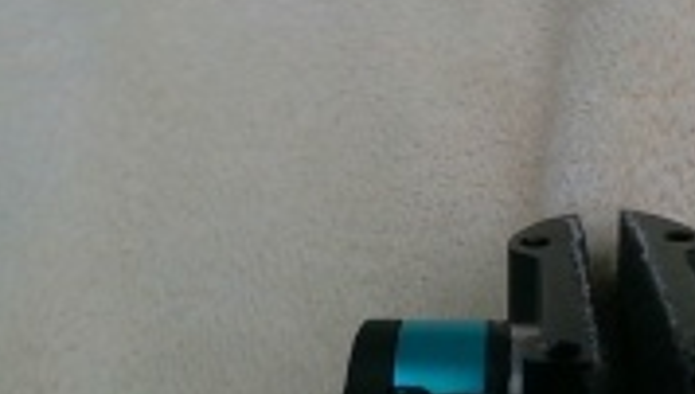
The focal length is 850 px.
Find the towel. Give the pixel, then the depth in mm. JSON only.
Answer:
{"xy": [169, 83], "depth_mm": 185}

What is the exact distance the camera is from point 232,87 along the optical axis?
0.181 meters

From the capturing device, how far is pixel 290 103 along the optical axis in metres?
0.176

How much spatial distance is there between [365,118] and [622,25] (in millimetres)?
52

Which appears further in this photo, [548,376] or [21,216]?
[21,216]

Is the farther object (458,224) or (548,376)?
(458,224)

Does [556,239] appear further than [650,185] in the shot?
No

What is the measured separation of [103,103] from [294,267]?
5.7 cm

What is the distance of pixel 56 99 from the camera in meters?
0.192

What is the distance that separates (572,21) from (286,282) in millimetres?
73

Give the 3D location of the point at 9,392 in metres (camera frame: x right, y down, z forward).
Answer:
(-0.063, 0.038, 0.173)

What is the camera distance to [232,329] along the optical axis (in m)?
0.164

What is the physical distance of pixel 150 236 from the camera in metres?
0.175

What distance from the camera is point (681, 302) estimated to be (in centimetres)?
8.3

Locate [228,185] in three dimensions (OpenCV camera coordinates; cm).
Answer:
(-2.2, -0.2, 17.4)

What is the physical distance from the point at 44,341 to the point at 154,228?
3.0 cm

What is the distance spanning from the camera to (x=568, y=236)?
0.363ft

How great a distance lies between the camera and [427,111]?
0.544 feet
